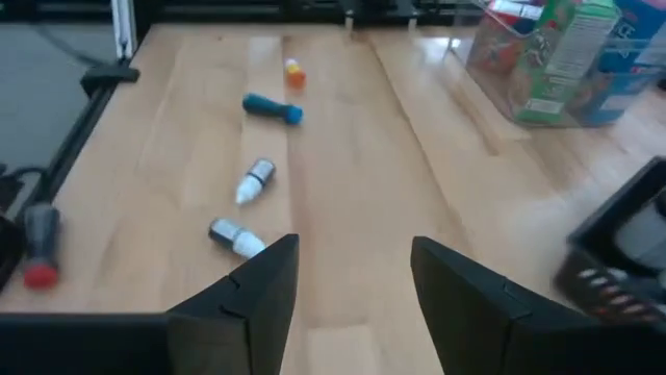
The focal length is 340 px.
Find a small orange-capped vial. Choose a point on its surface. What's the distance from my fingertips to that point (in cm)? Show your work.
Where the fingertips would meet: pixel (363, 247), depth ≈ 10.9 cm
Small orange-capped vial: pixel (295, 73), depth ≈ 41.0 cm
Forward = object depth - fingertip depth = 41.0 - 10.9 = 30.1 cm
Right of the fingertips ≈ -5.3 cm
Down from the fingertips ≈ -16.0 cm
Distance = √(forward² + right² + down²) = √(30.1² + (-5.3)² + (-16.0)²) = 34.5 cm
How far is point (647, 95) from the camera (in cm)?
45.5
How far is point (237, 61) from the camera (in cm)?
45.2
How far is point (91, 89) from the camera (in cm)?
39.6
